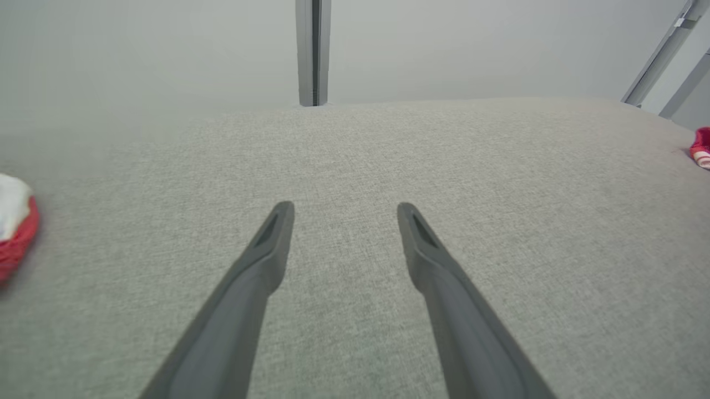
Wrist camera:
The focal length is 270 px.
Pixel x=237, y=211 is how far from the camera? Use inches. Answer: Roughly 6.8 in.
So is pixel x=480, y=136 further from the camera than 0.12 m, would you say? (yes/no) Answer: Yes.
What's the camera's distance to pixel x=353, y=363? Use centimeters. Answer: Roughly 11.5 cm.
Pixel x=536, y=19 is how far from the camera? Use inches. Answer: Roughly 24.0 in.
